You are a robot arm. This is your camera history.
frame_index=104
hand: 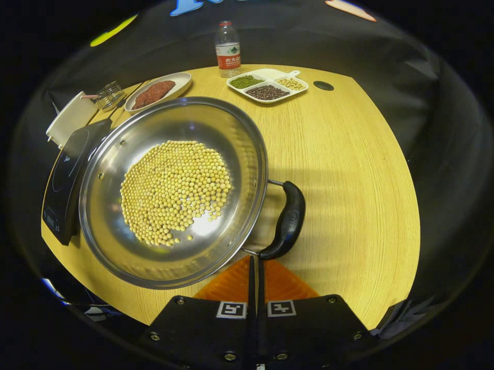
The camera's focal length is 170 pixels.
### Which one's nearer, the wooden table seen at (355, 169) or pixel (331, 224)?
pixel (331, 224)

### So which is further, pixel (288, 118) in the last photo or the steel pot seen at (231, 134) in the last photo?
pixel (288, 118) in the last photo

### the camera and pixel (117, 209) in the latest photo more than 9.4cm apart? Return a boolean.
true

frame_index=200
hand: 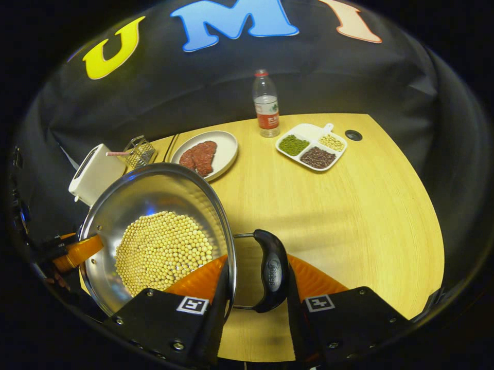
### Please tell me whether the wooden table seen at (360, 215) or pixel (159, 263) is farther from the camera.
the wooden table seen at (360, 215)

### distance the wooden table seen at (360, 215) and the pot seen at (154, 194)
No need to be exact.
36cm

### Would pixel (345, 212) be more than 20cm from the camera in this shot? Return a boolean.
true

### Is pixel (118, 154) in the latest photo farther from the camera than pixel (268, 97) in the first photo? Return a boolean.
true

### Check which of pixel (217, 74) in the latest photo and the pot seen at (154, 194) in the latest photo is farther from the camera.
pixel (217, 74) in the latest photo

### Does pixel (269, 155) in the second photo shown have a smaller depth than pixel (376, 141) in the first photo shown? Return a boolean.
false

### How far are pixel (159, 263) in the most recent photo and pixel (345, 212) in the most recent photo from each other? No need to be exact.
33cm

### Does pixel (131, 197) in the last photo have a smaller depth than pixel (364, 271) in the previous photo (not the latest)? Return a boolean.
false

